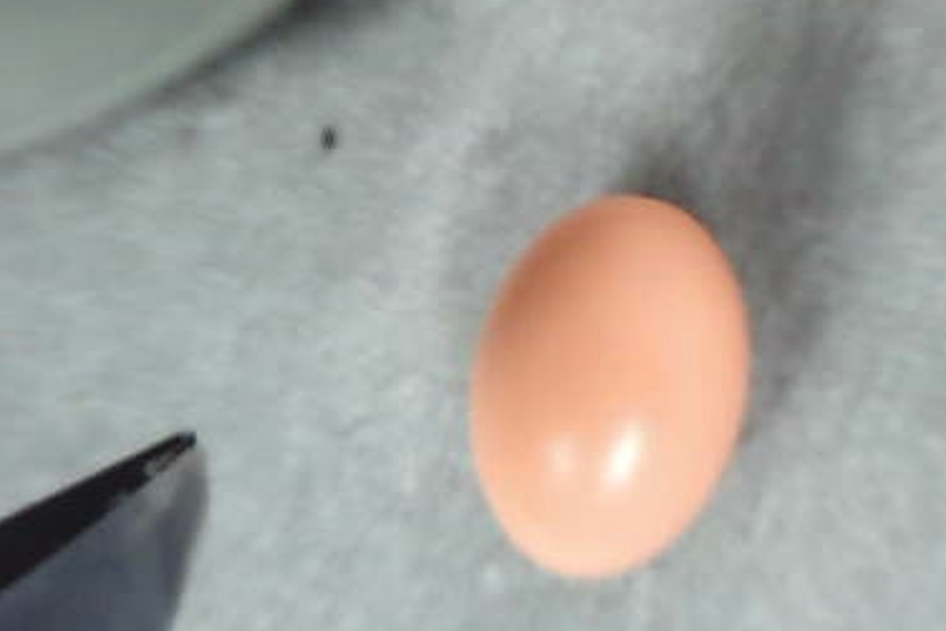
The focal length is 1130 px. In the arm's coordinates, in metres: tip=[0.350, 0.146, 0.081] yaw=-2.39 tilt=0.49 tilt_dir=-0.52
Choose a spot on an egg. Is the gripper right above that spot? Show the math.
Egg: at (614, 352)
Going straight down, the gripper lands at: (652, 445)
Error right in the picture ≈ -0.005 m
Error up in the picture ≈ 0.013 m
Picture right, in the arm's axes = (cos(yaw), sin(yaw)) = (cos(-2.39), sin(-2.39)) = (-0.731, -0.683)
Picture up, in the arm's axes = (-sin(yaw), cos(yaw)) = (0.683, -0.731)
Move = error right * picture right + error up * picture up = -0.005 * (-0.731, -0.683) + 0.013 * (0.683, -0.731) = (0.013, -0.006) m
Goal = tip + move = (0.350, 0.146) + (0.013, -0.006) = (0.363, 0.140) m
Length of the move = sqrt(0.013^2 + (-0.006)^2) = 0.014 m
Lined up (within 0.02 m)? 0.014 < 0.02, so yes
